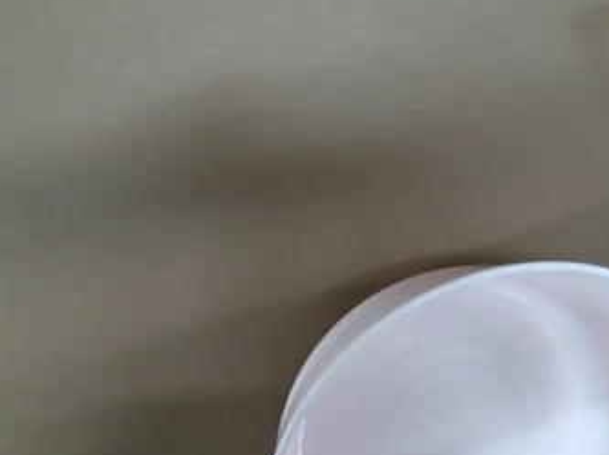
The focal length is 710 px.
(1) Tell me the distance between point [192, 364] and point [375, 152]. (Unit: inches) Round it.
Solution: 3 in
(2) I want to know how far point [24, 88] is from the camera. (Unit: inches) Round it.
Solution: 7 in
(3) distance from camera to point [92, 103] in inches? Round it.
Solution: 7 in
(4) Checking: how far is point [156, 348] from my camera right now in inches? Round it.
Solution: 7 in
